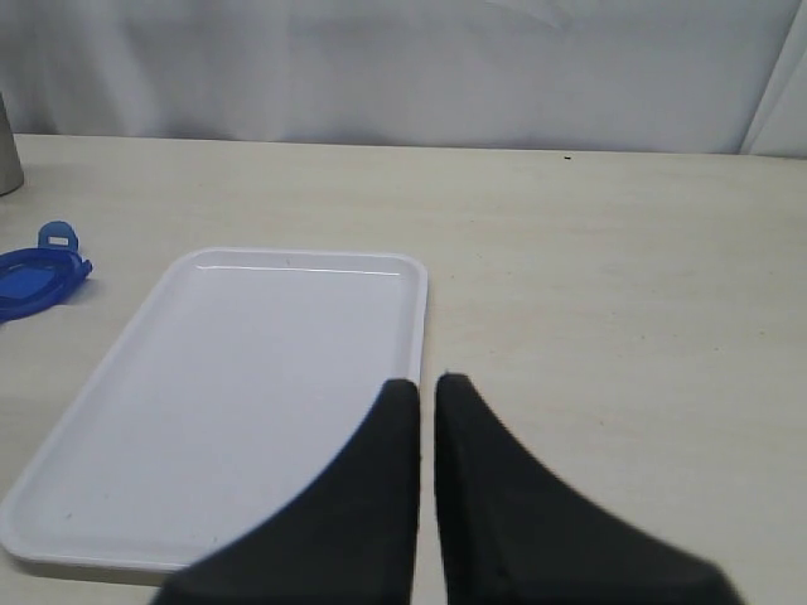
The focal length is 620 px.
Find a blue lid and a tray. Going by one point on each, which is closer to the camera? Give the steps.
Blue lid: pixel (40, 276), depth ≈ 49.1 cm
Tray: pixel (256, 356), depth ≈ 41.8 cm
Comparison: 41.8 < 49.1
Closer to the camera: tray
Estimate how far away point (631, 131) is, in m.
0.681
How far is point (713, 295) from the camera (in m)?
0.474
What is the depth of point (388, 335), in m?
0.435
